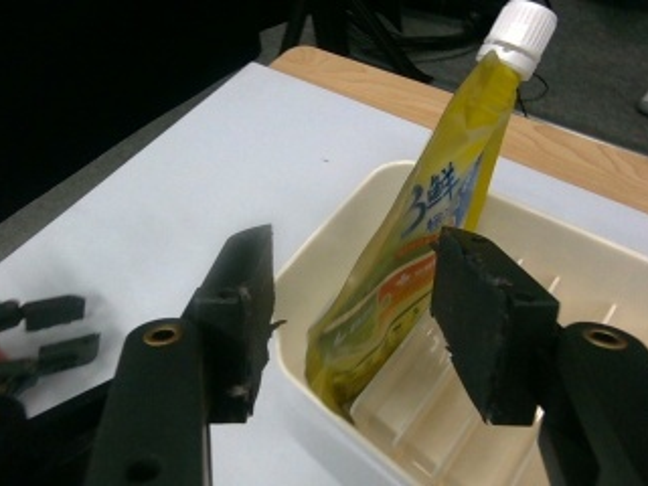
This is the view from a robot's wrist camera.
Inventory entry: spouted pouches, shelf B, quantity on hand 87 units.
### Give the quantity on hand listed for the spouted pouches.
87 units

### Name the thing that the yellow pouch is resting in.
A cream-coloured plastic container.

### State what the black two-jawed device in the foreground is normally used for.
Gripping and picking up objects.

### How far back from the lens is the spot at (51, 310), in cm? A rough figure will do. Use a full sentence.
Seen from the camera, the spot at (51, 310) lies at a depth of 32 cm.

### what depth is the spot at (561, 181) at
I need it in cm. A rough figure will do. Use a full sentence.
Along the camera's viewing axis, the spot at (561, 181) is 36 cm out.

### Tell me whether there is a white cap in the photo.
Yes, there is a white cap.

